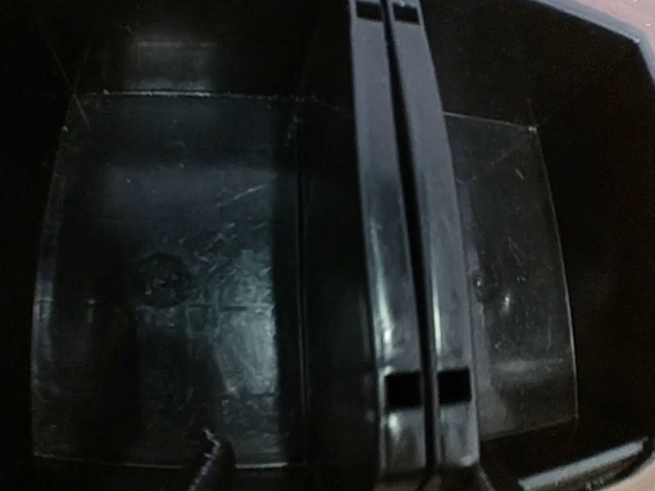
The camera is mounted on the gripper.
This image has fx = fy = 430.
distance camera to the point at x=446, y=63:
15.2 centimeters.
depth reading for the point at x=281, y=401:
14.3 centimeters.
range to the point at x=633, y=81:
13.3 centimeters.
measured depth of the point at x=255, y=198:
16.1 centimeters.
